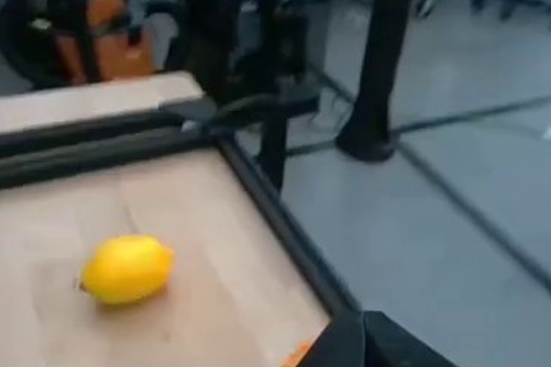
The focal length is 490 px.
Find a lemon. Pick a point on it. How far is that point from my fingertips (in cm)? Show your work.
Where the fingertips would meet: at (367, 331), depth ≈ 10.9 cm
Lemon: at (126, 269), depth ≈ 36.6 cm
Forward = object depth − fingertip depth = 36.6 − 10.9 = 25.7 cm
Right of the fingertips ≈ -15.5 cm
Down from the fingertips ≈ -0.3 cm
Straight-line distance = √(forward² + right² + down²) = √(25.7² + (-15.5)² + (-0.3)²) = 30.0 cm
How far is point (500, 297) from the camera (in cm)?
158.4
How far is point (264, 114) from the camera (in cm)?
56.3
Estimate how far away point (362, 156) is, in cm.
205.6
